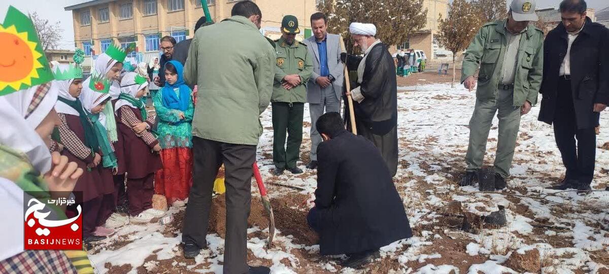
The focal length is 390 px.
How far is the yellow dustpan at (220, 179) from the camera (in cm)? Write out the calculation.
Edge pixels: (221, 165), (221, 194)
Physical span: about 32.2 cm
Apparent span = 194 - 165 = 29 px
Depth = focal length * physical span / apparent span = 390 * 32.2 / 29 = 433.0 cm
